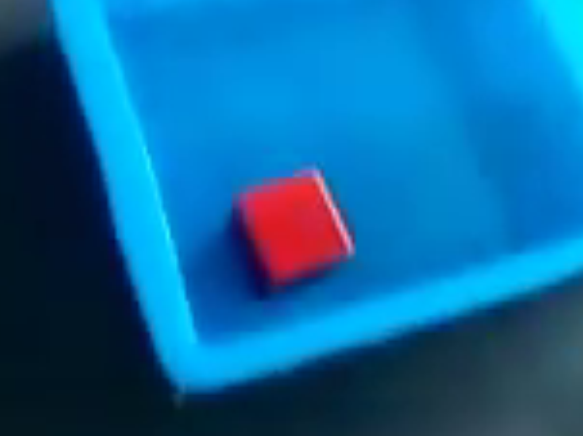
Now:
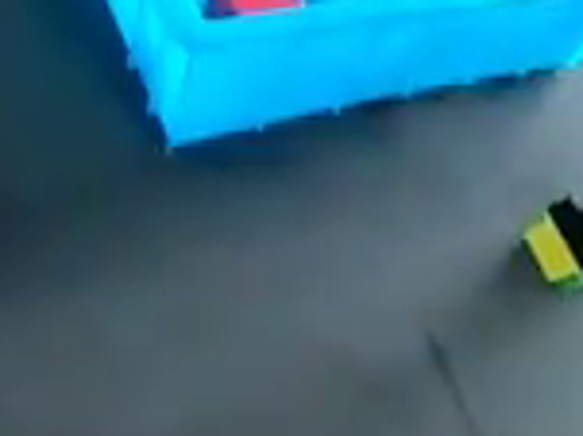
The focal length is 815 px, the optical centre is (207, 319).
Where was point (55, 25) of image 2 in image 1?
[58, 223]
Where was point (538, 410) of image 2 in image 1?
out of view
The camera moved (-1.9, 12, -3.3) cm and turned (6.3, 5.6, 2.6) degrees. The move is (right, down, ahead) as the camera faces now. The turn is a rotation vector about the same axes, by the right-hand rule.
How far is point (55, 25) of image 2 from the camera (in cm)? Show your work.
Same point in image 1: (58, 223)
Lens distortion: too large to triangulate
Depth ≈ 31.3 cm
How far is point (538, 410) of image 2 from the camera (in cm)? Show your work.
Same point in image 1: out of view, so can't triangulate
Depth ≈ 28.4 cm
